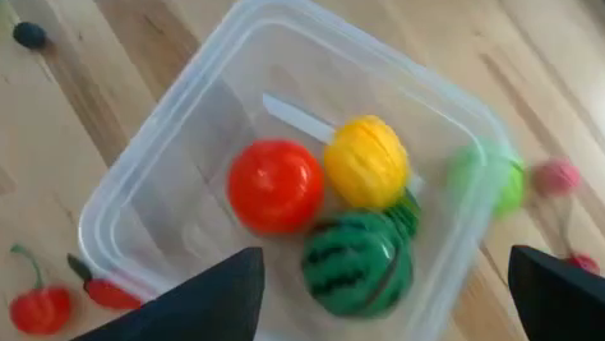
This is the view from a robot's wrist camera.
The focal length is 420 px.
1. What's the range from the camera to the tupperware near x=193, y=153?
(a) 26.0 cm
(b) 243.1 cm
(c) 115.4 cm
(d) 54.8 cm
(a) 26.0 cm
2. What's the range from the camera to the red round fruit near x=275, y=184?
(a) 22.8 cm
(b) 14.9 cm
(a) 22.8 cm
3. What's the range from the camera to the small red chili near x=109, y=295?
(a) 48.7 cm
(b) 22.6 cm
(b) 22.6 cm
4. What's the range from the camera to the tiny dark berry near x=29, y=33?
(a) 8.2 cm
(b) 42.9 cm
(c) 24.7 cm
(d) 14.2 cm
(c) 24.7 cm
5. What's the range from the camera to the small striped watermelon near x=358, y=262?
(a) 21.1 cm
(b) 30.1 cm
(a) 21.1 cm
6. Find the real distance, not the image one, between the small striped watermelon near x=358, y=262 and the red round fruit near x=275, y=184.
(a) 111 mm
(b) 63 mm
(b) 63 mm
